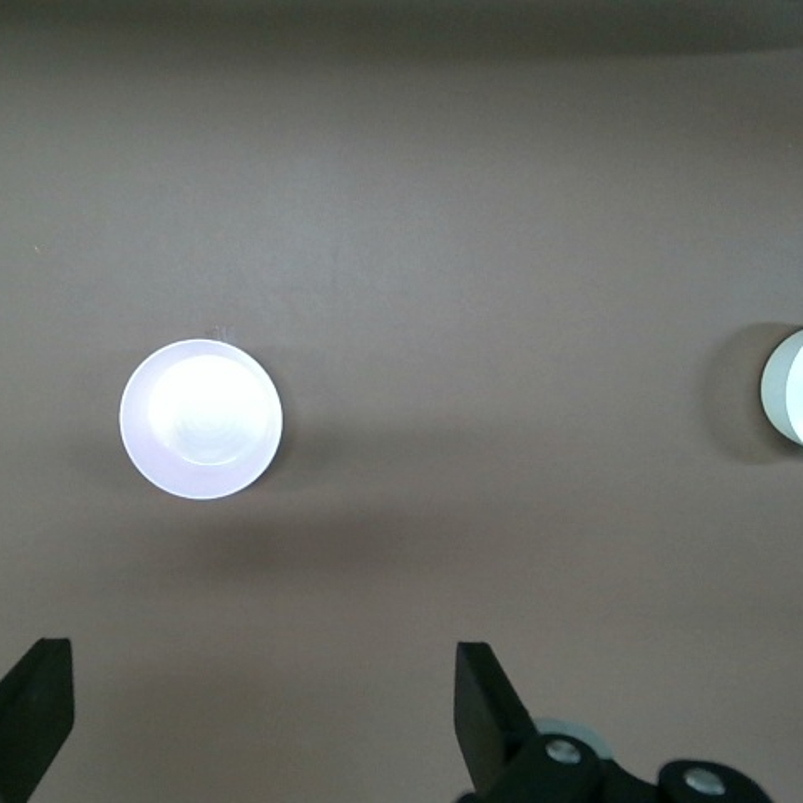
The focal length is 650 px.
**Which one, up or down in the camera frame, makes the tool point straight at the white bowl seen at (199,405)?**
Head up to aim at the white bowl seen at (199,405).

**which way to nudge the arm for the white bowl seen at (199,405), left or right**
From what I can see, left.

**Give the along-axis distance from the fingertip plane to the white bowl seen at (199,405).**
Something like 36.0 cm.

